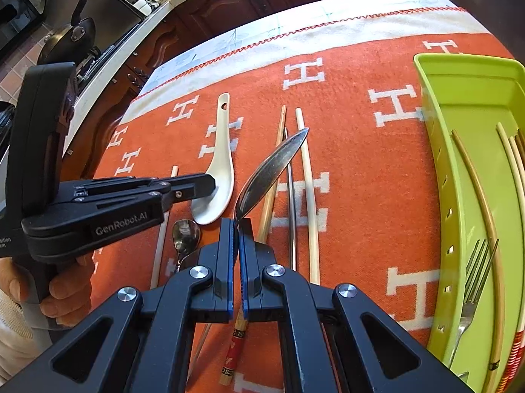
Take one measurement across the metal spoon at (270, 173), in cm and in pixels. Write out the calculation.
Actual size ≈ 1.2 cm
Edges: (259, 165), (277, 179)
Size in the image = √((277 − 259)² + (179 − 165)²) = 23 px
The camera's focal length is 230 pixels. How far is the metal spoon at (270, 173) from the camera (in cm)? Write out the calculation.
Depth = focal length × actual size ÷ size in the image = 230 × 1.2 ÷ 23 = 12.0 cm
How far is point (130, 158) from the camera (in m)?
0.325
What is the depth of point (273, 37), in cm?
29.9
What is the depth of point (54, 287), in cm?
9.9
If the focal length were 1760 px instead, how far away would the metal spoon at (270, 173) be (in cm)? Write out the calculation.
Depth = focal length × actual size ÷ size in the image = 1760 × 1.2 ÷ 23 = 91.8 cm
